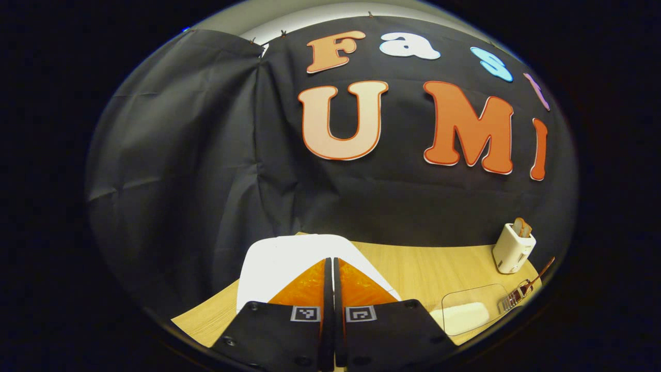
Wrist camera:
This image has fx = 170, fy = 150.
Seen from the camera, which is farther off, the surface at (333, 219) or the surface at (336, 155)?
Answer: surface at (333, 219)
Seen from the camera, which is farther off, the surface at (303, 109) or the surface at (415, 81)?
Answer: surface at (303, 109)
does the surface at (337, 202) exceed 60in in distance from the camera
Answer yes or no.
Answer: No
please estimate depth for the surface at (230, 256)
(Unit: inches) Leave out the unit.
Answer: 23.8
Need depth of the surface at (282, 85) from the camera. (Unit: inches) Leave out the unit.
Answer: 24.4
